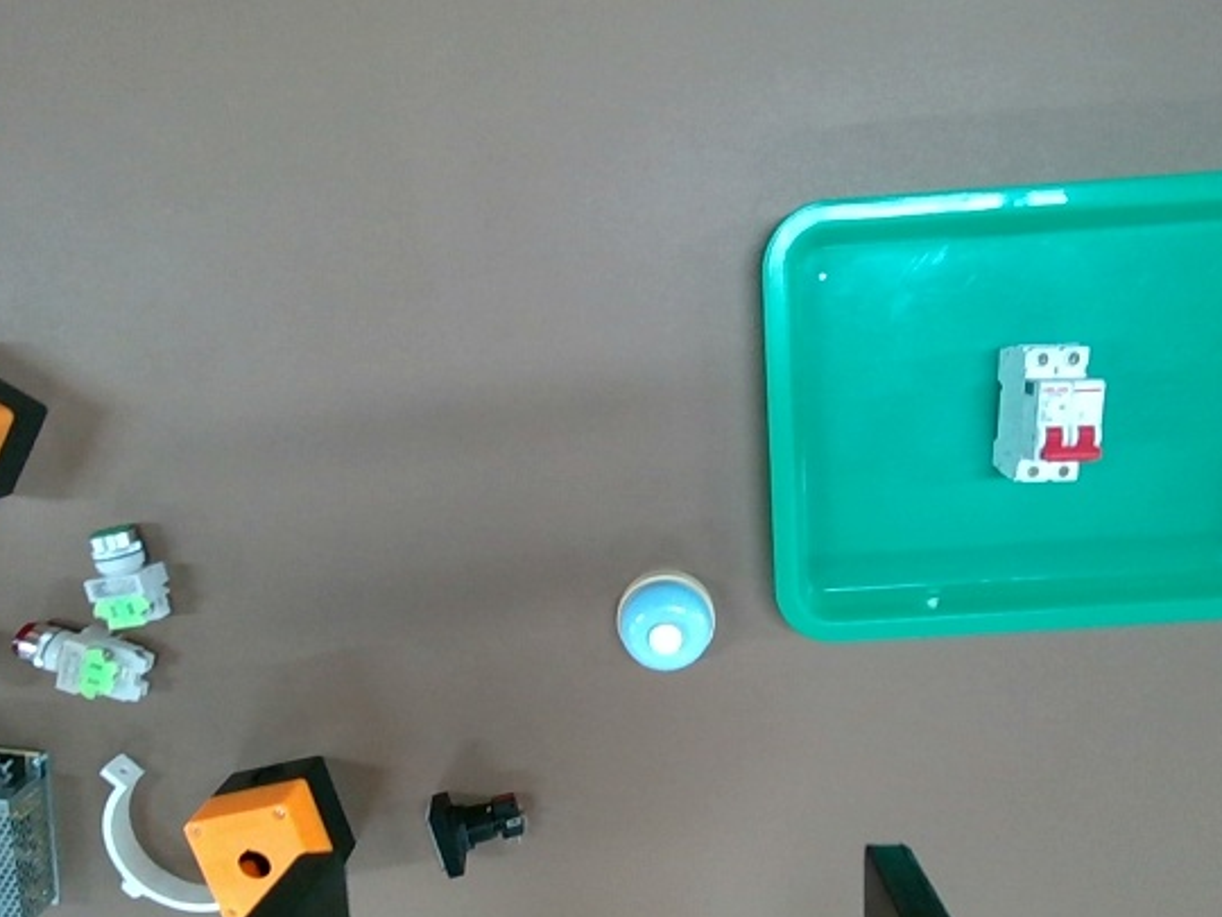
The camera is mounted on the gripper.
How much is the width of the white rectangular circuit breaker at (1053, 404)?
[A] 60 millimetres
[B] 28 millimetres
[A] 60 millimetres
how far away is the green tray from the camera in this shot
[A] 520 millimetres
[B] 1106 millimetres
[A] 520 millimetres
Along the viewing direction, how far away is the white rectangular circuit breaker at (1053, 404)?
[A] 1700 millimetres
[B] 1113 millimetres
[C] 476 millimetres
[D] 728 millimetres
[C] 476 millimetres
